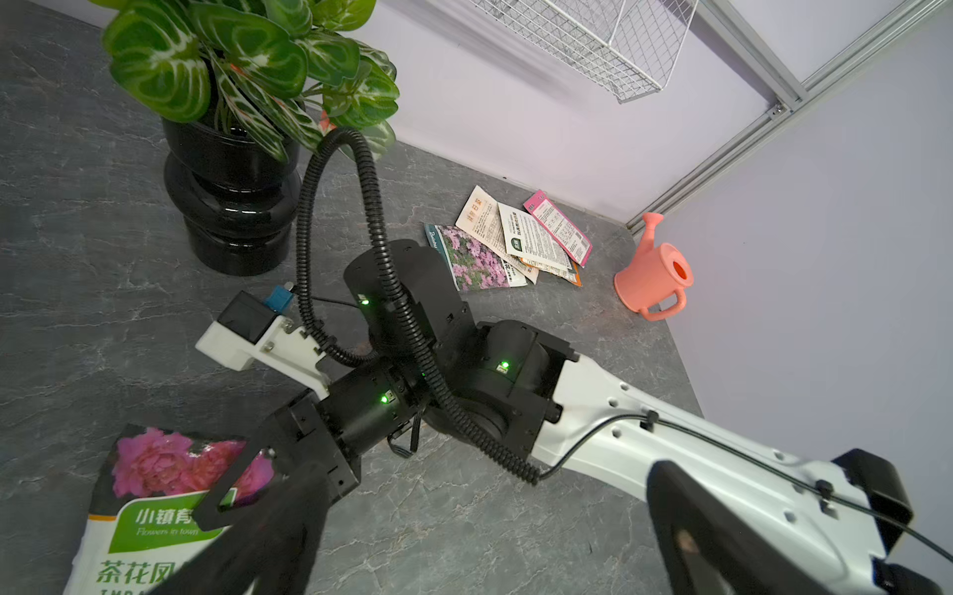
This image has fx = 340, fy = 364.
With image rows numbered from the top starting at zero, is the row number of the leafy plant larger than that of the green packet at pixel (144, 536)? no
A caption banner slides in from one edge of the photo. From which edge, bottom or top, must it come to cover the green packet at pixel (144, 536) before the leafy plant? bottom
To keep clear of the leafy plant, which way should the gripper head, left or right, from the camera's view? right
